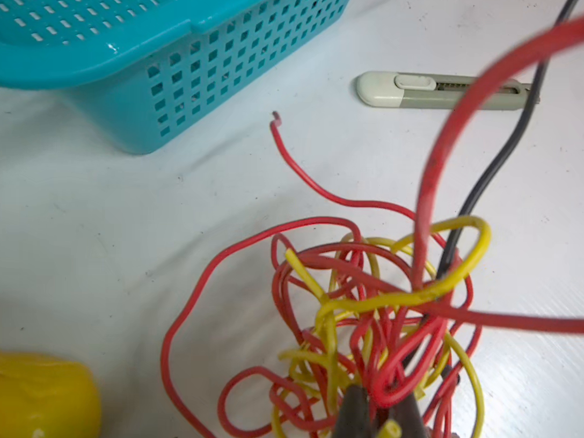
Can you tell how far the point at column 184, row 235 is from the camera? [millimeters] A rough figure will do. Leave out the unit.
220
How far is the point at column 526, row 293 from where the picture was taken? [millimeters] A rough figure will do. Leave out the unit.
210
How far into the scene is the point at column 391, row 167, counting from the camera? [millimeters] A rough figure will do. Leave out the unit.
242
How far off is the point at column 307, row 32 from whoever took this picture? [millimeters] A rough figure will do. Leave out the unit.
259
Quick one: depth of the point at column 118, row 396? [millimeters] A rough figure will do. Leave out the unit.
191
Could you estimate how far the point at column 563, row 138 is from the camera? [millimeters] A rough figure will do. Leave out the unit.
261
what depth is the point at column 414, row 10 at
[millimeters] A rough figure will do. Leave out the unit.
307
